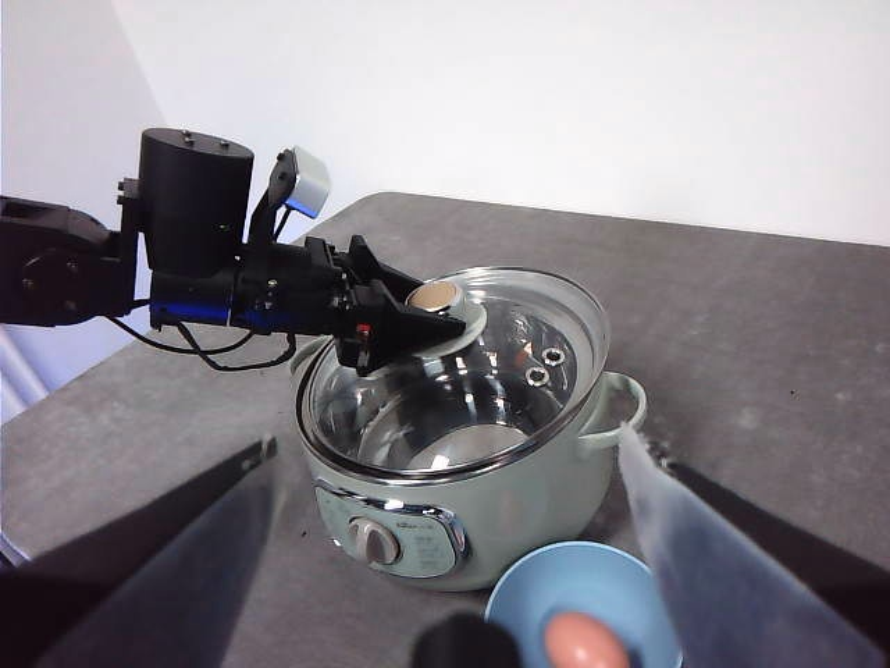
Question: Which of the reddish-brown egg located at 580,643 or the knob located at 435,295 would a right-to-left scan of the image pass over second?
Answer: the knob

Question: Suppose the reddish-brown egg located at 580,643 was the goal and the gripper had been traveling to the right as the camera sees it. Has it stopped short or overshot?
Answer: stopped short

